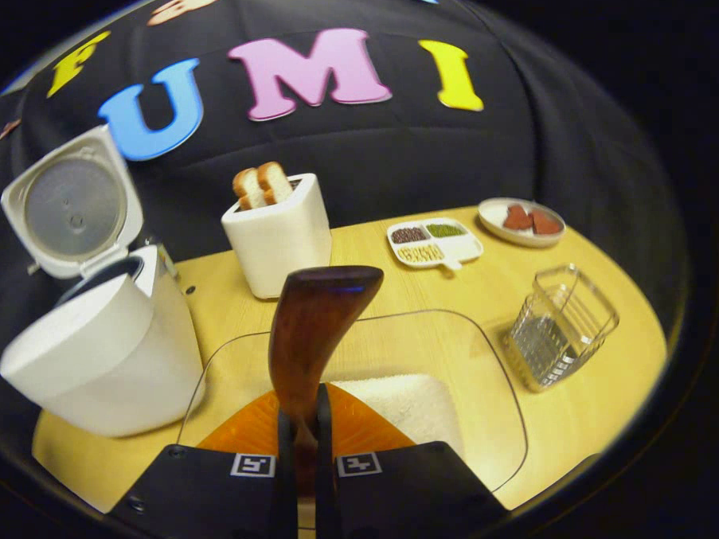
The distance from the camera to the wooden spoon @ (314, 332) is 78 millimetres.
Along the camera's viewing axis, the spot at (252, 215) is 305 millimetres out.
The vector from the wooden spoon @ (314, 332) to the spot at (205, 263) has a length of 583 millimetres.
